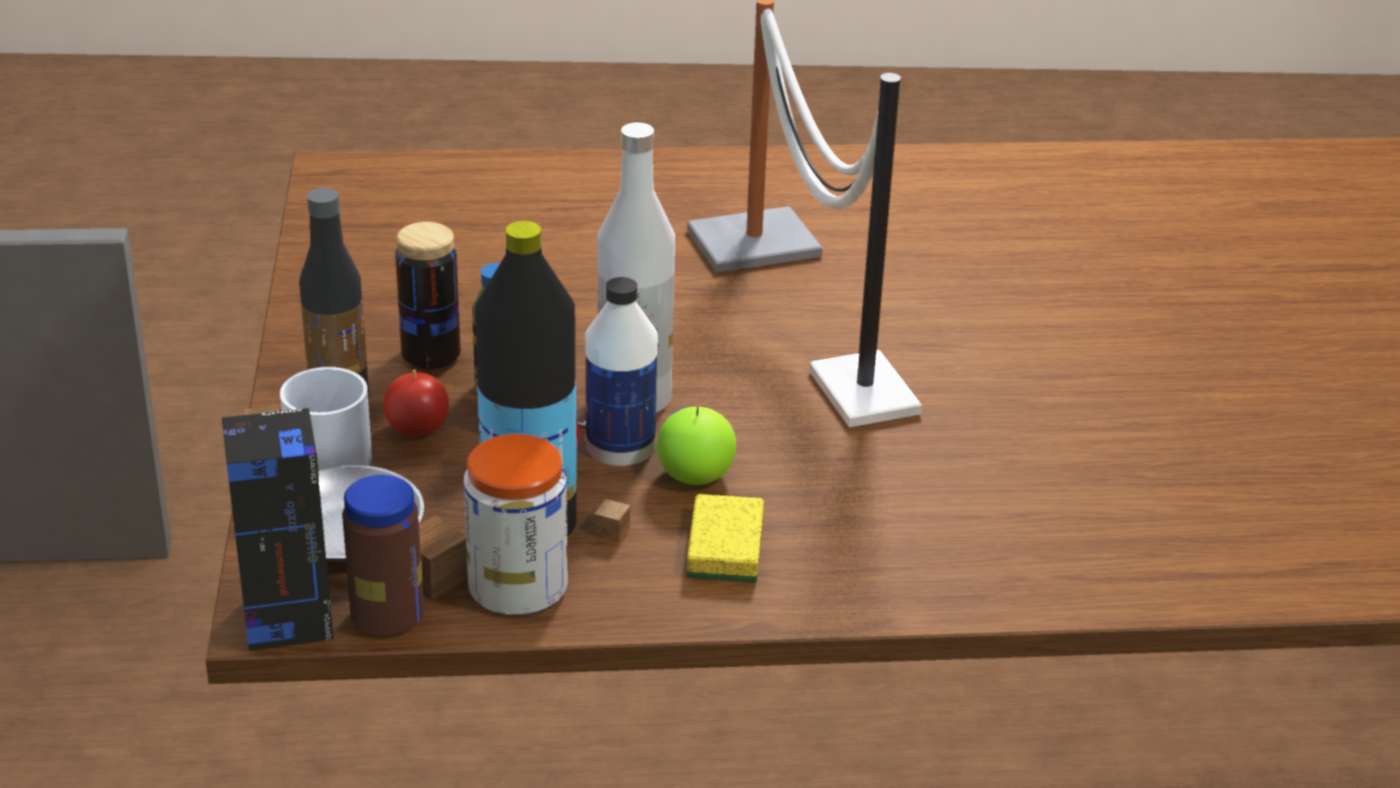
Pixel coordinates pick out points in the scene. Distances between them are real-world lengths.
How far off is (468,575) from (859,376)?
497 millimetres

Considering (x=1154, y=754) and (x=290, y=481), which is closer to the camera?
(x=290, y=481)

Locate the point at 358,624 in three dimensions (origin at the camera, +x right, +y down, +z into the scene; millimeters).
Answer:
(-296, 200, 1830)

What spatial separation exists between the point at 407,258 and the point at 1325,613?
946 mm

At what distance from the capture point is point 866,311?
210.8 centimetres

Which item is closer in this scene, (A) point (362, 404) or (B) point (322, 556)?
(B) point (322, 556)

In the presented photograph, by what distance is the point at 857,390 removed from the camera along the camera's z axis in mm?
2150

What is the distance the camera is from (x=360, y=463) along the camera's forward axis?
2027mm

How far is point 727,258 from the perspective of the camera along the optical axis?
236.8cm

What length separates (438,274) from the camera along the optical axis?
2.125 m

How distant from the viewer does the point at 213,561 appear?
3.342 metres

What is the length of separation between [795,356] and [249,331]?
192.9 cm

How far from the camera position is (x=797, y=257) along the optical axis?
7.851 ft

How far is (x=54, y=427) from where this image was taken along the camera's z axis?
3190 mm

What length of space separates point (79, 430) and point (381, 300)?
1.085 m

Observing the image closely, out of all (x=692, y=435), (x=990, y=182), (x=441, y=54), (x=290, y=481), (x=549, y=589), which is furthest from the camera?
(x=441, y=54)

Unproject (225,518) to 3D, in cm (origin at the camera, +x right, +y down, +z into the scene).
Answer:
(-77.3, 20.3, 343.6)
